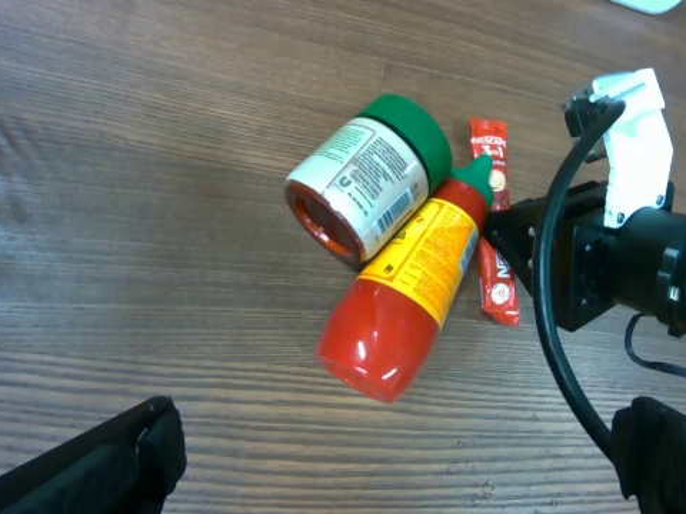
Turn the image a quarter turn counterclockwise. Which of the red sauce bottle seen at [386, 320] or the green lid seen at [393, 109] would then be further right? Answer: The red sauce bottle.
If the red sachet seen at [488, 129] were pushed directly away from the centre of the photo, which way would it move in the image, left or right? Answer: Right.
